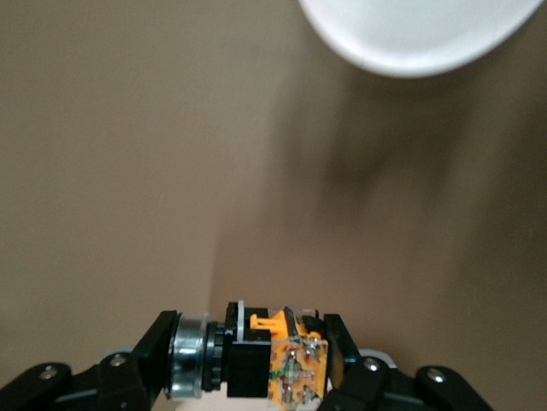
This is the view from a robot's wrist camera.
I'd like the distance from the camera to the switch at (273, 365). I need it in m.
0.133m
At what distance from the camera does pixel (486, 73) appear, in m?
0.260m
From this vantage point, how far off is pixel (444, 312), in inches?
13.9in
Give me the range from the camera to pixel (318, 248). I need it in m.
0.342m
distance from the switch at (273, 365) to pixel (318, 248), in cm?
21.5cm
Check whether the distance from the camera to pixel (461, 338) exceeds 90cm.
Nope
